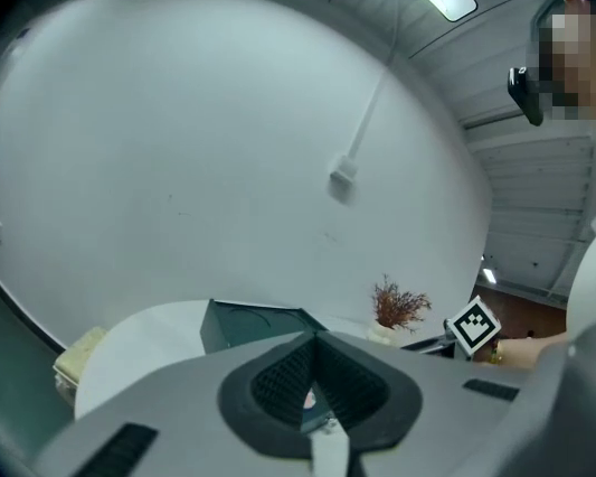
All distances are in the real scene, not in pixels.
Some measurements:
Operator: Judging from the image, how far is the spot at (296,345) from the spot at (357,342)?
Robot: Straight-line distance, the spot at (296,345) to the spot at (357,342): 0.04 meters.
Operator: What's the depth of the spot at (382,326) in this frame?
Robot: The spot at (382,326) is at a depth of 0.53 meters.
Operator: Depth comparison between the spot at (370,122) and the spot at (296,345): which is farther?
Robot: Out of the spot at (370,122) and the spot at (296,345), the one further from the camera is the spot at (370,122).
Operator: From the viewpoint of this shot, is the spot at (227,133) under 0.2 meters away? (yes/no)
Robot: no
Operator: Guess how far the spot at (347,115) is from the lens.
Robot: The z-distance from the camera to the spot at (347,115) is 0.65 meters.
